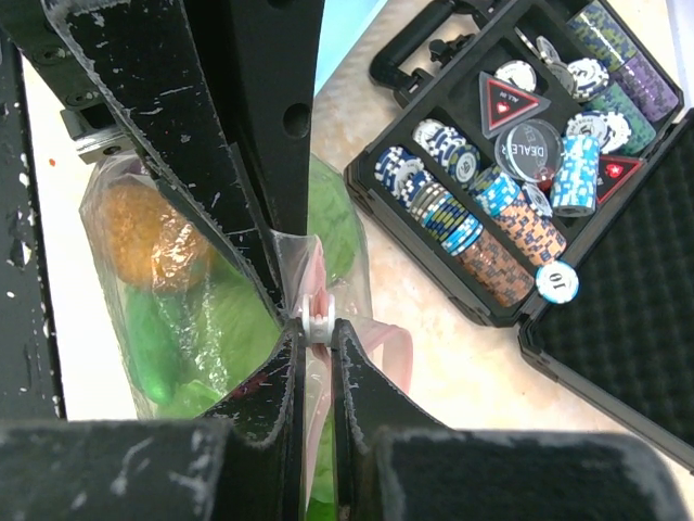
The depth of the surface at [680, 411] is 382 millimetres.
From the viewpoint of this photo, the surface at [344, 21] is 447 millimetres away.
Ranking the surface at [667, 283] and the surface at [577, 416] by depth, the farther comes out as the surface at [577, 416].
